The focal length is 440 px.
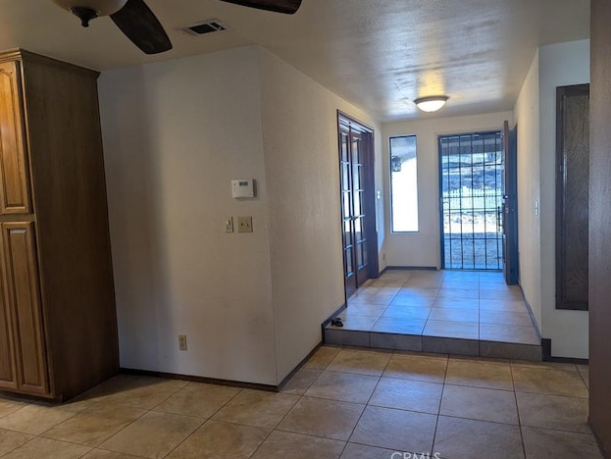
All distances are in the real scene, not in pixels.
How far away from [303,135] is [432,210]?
134 inches

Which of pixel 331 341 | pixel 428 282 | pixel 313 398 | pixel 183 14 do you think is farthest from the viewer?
pixel 428 282

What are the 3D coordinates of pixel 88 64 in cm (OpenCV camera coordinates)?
(-149, -114, 302)

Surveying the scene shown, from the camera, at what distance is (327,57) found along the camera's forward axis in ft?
10.1

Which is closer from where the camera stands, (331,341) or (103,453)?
(103,453)

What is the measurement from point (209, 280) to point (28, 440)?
1364 mm

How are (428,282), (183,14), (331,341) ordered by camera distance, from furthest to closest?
(428,282) → (331,341) → (183,14)

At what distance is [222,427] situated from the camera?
8.31ft

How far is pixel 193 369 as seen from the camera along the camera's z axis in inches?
125

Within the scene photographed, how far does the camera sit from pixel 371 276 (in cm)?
589

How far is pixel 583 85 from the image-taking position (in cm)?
298

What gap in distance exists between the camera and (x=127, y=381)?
3253mm

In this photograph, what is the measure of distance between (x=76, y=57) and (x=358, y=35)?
182cm

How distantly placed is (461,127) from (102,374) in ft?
17.0

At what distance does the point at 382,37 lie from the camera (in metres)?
2.72

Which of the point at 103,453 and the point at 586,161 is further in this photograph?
the point at 586,161

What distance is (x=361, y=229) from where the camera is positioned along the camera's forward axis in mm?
5524

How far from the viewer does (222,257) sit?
302 centimetres

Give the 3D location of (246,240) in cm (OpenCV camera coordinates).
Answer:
(-39, 8, 294)

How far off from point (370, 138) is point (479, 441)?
13.7 feet

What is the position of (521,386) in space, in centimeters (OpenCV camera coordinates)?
(140, 102, 285)

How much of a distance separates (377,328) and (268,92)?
212 centimetres

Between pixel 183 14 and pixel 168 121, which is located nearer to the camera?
pixel 183 14
